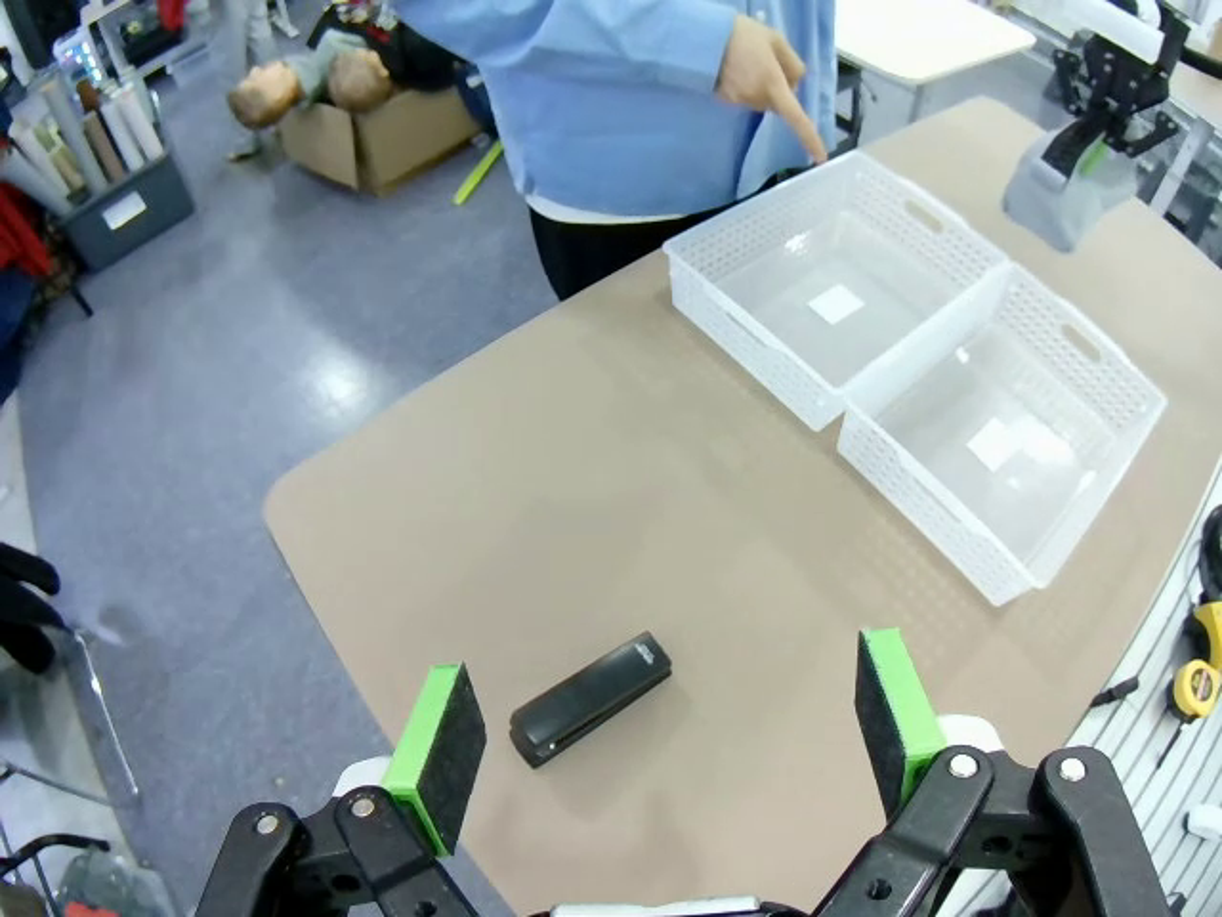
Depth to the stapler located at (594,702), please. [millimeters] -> 433 mm, roughly.
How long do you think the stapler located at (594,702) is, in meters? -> Maybe 0.115 m.
